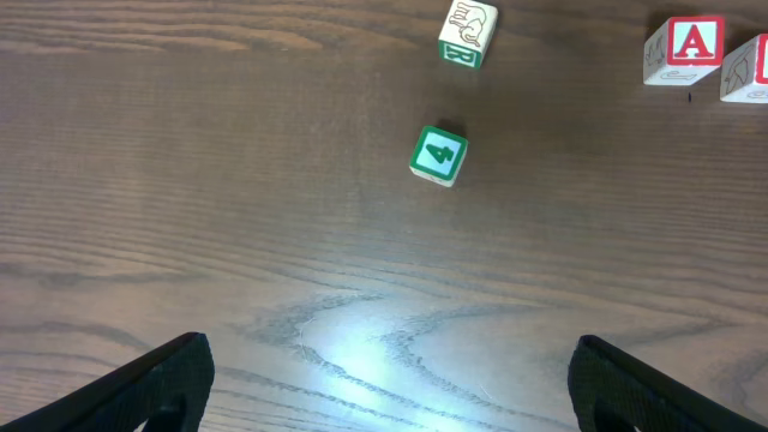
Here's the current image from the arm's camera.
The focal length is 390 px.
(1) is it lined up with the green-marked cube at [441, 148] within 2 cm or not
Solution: nope
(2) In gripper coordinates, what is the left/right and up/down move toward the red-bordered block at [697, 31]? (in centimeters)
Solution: You'd move 18.3 cm right and 7.0 cm up.
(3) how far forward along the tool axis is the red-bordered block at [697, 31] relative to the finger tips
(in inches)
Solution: Still 7.1 in.
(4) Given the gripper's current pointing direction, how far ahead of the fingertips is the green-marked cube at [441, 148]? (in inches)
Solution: Estimated 6.8 in.
